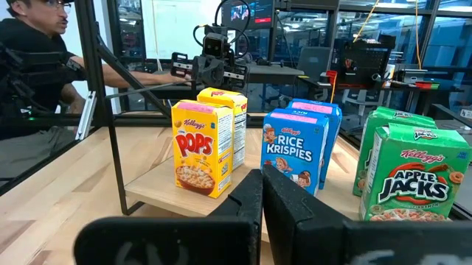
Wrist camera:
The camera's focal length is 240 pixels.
Query: Which way, up or down in the image, would the yellow cereal box at x=202, y=120 have to slide to end up at the green box at x=418, y=165?
Result: Down
Query: Does the yellow cereal box at x=202, y=120 have a width above 200 mm? True or false?
Result: False
Query: In image coordinates, is the yellow cereal box at x=202, y=120 located right or left of the green box at x=418, y=165?
Result: Left
Query: What camera-frame translation would place the yellow cereal box at x=202, y=120 exactly where the blue cereal box at x=296, y=128 is (left/right, up/down, forward/back)?
Result: Right 109 mm / down 11 mm / back 34 mm
